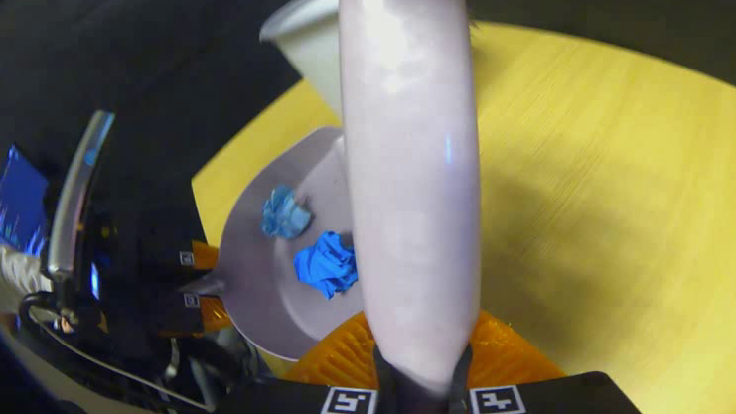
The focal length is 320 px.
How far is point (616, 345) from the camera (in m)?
0.220
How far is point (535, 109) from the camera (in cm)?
41.0
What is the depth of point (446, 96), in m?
0.088
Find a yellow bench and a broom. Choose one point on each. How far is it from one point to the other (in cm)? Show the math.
Yellow bench: pixel (651, 211), depth ~ 27.5 cm
Broom: pixel (412, 182), depth ~ 8.9 cm
Gap in the image plane ~ 26.1 cm
Depth gap = 27.5 - 8.9 = 18.6 cm
Total distance = sqrt(gap in the image plane**2 + depth gap**2) = sqrt(26.1**2 + 18.6**2) = 32.0 cm
